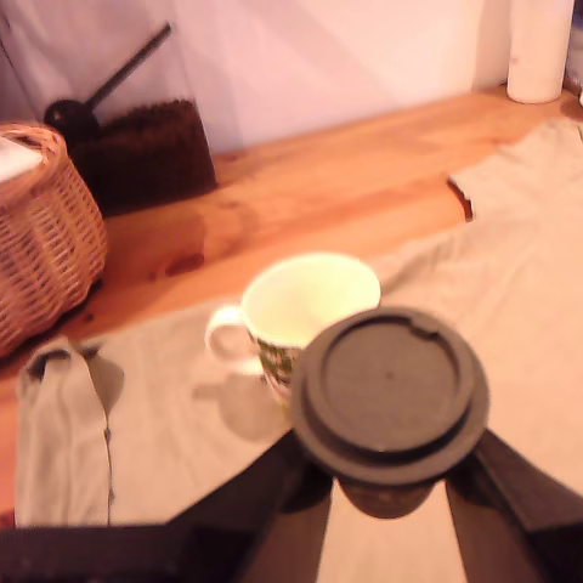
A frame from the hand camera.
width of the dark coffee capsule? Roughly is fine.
Looks like 35 mm.

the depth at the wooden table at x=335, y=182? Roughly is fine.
Looks like 593 mm.

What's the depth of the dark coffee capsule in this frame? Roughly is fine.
Around 95 mm.

